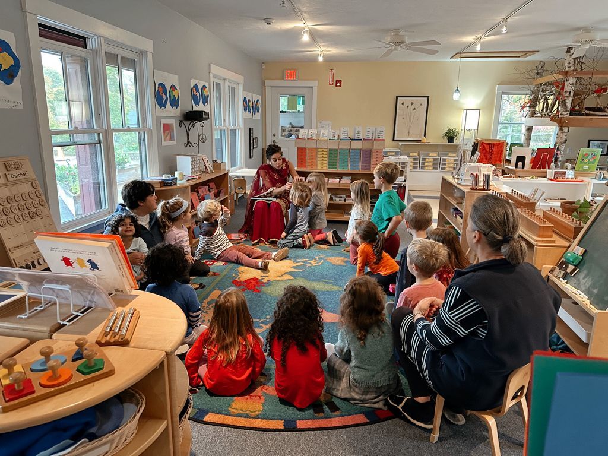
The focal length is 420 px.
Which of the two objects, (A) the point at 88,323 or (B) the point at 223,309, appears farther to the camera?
(B) the point at 223,309

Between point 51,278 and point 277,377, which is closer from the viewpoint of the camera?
point 51,278

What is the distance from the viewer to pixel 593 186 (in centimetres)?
525

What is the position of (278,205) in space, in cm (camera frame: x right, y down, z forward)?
(-32, -28, 520)

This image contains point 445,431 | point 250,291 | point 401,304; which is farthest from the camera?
point 250,291

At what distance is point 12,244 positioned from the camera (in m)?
2.50

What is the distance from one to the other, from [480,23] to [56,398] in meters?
5.98

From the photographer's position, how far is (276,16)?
5105 millimetres

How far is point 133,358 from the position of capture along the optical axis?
1.24 metres

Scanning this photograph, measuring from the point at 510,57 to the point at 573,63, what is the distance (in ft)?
5.11

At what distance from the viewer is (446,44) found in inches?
269

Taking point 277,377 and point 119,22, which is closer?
point 277,377

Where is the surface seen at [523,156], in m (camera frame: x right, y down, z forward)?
(3.05, -0.99, 5.77)

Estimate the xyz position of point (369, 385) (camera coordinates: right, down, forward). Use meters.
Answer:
(0.34, 0.81, 2.14)

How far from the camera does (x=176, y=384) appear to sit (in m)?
1.36

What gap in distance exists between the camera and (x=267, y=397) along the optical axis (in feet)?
7.34

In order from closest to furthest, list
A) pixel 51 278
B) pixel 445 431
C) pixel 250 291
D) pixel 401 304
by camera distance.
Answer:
pixel 51 278 < pixel 445 431 < pixel 401 304 < pixel 250 291

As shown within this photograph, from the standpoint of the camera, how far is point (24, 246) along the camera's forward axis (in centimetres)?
258

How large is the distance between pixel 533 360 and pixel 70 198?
3.66 meters

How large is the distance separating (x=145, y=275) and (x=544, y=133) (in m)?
9.23

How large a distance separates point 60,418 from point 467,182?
4.31 meters

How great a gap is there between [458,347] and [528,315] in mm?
299

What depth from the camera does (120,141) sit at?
409 centimetres
